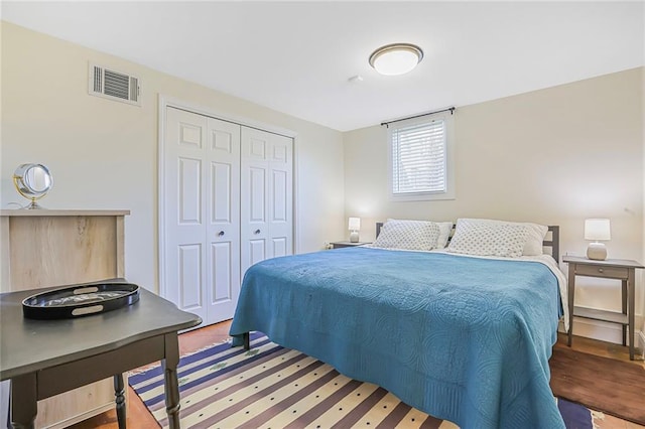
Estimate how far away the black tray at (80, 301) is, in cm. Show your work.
Endpoints: (22, 309), (139, 292)
Actual size: about 38.9 cm
Size in pixels = sqrt((139 - 22)^2 + (309 - 292)^2) = 118 px
Focal length: about 300 px
Distance from the camera = focal length * actual size / size in pixels = 300 * 38.9 / 118 = 98.9 cm
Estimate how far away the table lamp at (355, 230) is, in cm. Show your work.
Endpoints: (354, 217), (353, 242)
Actual size: about 37.0 cm
Size in pixels = sqrt((354 - 353)^2 + (242 - 217)^2) = 25 px
Distance from the camera = focal length * actual size / size in pixels = 300 * 37.0 / 25 = 444.0 cm
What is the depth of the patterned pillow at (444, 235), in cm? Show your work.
Endpoints: (444, 221), (444, 248)
Actual size: about 30.0 cm
Size in pixels = 248 - 221 = 27 px
Distance from the camera = focal length * actual size / size in pixels = 300 * 30.0 / 27 = 333.3 cm
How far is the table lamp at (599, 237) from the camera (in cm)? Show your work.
Endpoints: (597, 218), (597, 260)
Actual size: about 35.2 cm
Size in pixels = 260 - 218 = 42 px
Distance from the camera = focal length * actual size / size in pixels = 300 * 35.2 / 42 = 251.4 cm
